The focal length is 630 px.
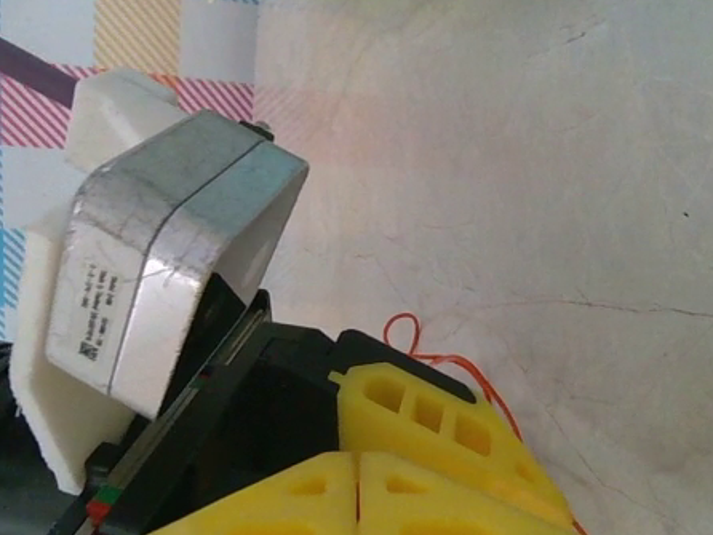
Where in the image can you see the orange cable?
[405, 331]

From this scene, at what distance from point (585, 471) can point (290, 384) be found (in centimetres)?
9.6

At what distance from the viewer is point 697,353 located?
0.490 ft

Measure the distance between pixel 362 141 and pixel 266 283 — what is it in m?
0.26

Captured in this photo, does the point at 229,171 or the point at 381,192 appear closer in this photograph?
the point at 229,171

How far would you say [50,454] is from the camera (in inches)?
4.72

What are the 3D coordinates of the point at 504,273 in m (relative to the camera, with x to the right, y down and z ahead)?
(0.053, 0.002, 0.225)

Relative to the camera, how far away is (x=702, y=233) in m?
0.15

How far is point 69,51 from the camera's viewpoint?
0.64 metres

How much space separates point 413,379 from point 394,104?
0.629 feet

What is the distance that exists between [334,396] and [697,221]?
0.10 meters

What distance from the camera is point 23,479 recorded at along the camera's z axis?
0.14m

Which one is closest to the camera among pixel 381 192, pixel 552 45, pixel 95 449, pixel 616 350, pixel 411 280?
pixel 95 449

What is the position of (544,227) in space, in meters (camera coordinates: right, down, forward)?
(0.061, -0.013, 0.203)

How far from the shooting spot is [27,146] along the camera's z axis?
2.112 feet

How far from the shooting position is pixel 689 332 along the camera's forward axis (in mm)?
151

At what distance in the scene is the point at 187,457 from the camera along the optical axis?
12.4 cm

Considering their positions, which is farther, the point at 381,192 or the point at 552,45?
the point at 381,192
